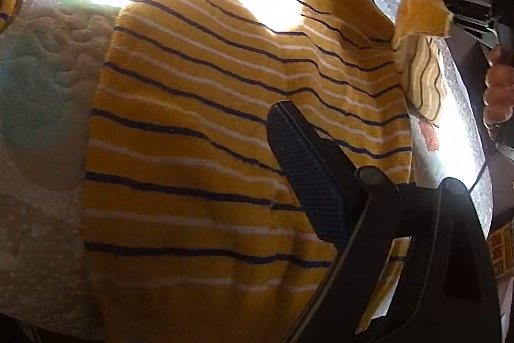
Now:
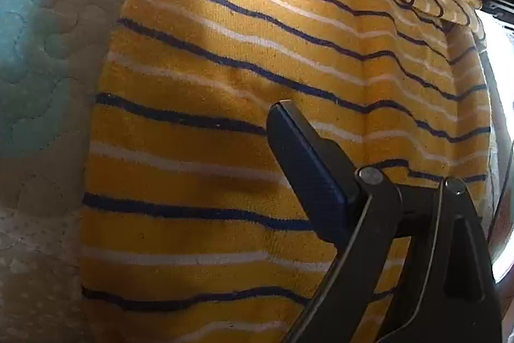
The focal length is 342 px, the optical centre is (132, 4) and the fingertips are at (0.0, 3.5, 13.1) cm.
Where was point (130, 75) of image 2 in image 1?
[113, 98]
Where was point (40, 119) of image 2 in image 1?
[54, 125]
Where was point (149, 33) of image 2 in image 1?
[125, 72]
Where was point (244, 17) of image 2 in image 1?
[191, 63]
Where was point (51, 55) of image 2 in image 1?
[59, 85]
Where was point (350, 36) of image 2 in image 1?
[277, 78]
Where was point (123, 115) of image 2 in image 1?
[109, 123]
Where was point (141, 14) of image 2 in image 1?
[119, 59]
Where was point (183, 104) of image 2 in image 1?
[149, 117]
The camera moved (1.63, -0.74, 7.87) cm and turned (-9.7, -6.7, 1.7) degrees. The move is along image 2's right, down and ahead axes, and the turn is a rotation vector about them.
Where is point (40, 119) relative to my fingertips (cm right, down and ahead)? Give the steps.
Match in image 1: (54, 125)
Lens distortion: small
With the camera's turn undone = (54, 125) rotated by (9.7, 6.7, -1.7) degrees = (100, 63)
Shift in x = 100 - 40 = 60 px
Pixels from centre = 100 - 132 = -32 px
Depth = (focal length · move right - pixels from centre · move ahead) / shift = (342 · 1.63 - (-32) · 7.87) / 60 = (557.46 - (-251.84)) / 60 = 809.3 / 60 = 13.5 cm
Right of the camera ≈ -3.9 cm
Down from the camera ≈ 4.9 cm
Offset = (right, down, depth) - fingertips = (-3.9, 4.9, 13.5) - (0.0, 3.5, 13.1) = (-3.9, 1.4, 0.4) cm
Would the fingertips close on that exact spot? maybe
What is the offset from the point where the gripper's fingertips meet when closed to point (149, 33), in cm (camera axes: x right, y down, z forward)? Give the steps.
Match in image 1: (125, 72)
Lens distortion: too large to triangulate
Depth ≈ 16.9 cm
Right of the camera = (x - centre x) · depth / focal length = (149 - 132) · 16.9 / 342 = 0.8 cm
Down from the camera = (y - centre y) · depth / focal length = (33 - 4) · 16.9 / 342 = 1.4 cm
Offset = (right, down, depth) - fingertips = (0.8, 1.4, 16.9) - (0.0, 3.5, 13.1) = (0.8, -2.1, 3.8) cm
Would the fingertips close on that exact spot? no
